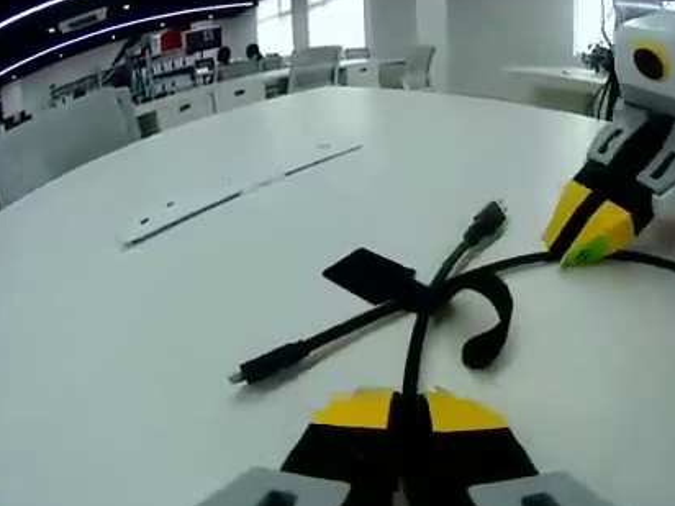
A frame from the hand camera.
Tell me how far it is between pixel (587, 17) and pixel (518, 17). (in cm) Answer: 100.4 cm.
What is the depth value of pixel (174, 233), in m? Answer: 0.285 m.
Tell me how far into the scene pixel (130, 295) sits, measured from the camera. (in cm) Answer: 21.3 cm.
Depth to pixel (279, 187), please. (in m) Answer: 0.337 m.
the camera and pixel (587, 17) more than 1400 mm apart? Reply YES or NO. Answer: YES.
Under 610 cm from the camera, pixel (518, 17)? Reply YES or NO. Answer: YES.
